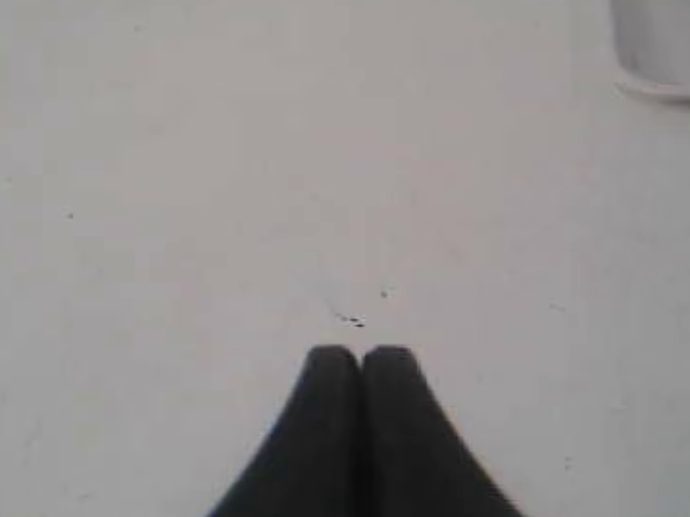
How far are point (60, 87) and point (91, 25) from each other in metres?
0.066

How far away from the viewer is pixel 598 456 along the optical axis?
277 millimetres

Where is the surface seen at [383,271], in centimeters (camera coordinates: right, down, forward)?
(1.4, 0.5, 34.4)

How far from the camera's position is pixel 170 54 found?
0.493 meters

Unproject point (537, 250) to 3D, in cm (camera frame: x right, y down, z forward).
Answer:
(6.9, -0.3, 34.2)

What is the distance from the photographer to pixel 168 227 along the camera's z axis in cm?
38.3

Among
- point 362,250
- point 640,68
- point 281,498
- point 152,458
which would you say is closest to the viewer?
point 281,498

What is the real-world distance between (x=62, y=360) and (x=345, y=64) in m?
0.205

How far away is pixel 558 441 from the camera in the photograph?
0.283m

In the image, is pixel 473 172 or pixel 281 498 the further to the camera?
pixel 473 172

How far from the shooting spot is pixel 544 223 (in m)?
0.352

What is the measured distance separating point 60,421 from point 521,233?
0.566 feet

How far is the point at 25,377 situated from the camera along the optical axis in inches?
13.11

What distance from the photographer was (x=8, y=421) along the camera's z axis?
31.9 centimetres

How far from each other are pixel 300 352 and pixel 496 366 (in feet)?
0.213

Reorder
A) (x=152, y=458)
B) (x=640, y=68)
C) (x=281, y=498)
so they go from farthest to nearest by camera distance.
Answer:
(x=640, y=68) > (x=152, y=458) > (x=281, y=498)

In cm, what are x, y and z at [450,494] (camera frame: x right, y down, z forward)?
(0.9, 2.0, 8.5)

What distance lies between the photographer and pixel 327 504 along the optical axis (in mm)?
83

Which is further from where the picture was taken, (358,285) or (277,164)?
(277,164)

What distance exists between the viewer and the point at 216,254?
0.365 metres

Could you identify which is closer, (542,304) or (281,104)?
(542,304)

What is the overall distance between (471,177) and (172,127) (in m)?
0.148
